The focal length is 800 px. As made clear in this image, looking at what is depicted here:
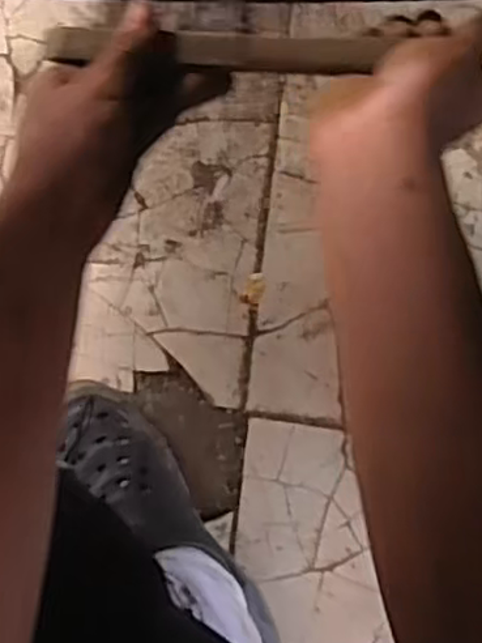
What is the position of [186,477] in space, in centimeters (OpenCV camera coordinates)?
(-4.6, 12.3, 68.7)

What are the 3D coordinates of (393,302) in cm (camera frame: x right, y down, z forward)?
(6.9, -1.0, 37.4)

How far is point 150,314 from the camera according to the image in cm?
67.7

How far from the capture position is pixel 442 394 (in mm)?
366

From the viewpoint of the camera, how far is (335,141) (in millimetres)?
386

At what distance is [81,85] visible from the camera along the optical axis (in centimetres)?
39.1

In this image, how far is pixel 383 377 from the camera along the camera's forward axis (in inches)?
14.86

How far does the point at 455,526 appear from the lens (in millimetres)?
356

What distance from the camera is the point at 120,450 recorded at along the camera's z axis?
0.629 metres

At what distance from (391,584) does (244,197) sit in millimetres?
366

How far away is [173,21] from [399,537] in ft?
0.935

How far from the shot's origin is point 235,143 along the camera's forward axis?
0.667m

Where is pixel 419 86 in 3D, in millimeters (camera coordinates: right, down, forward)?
(85, -111, 371)

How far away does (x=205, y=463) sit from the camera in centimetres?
68.6

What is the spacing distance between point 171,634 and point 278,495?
0.734ft

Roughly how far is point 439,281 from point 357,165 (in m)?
0.066
